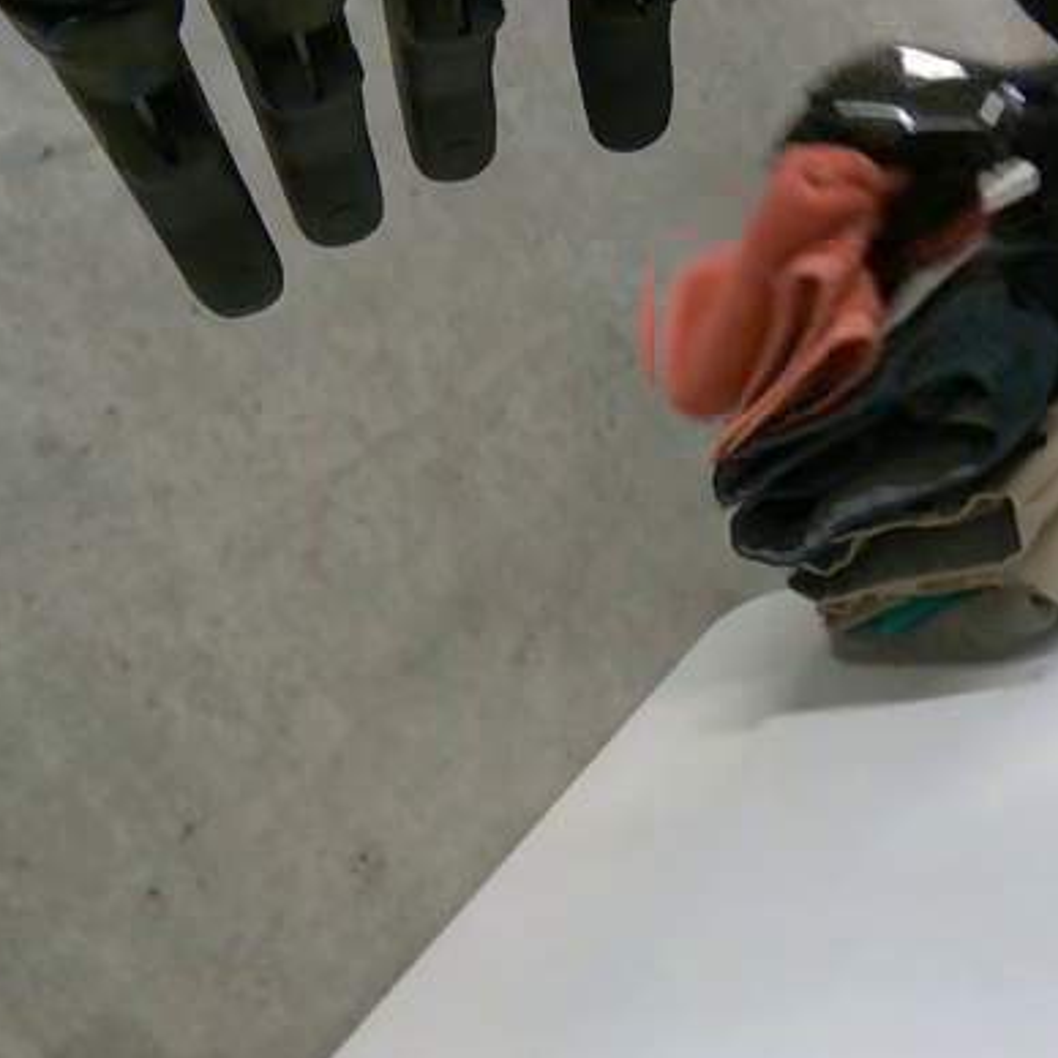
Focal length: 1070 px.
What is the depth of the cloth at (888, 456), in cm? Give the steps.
True span ≈ 19.9 cm
Endpoints: (776, 563), (1040, 313)
Span in pixels = sqrt((1040 - 776)^2 + (563 - 313)^2) = 364 px
Distance from the camera = focal length * true span / span in pixels = 1070 * 19.9 / 364 = 58.5 cm
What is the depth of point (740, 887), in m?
0.576
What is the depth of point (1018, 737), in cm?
55.8
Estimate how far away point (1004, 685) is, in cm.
61.2
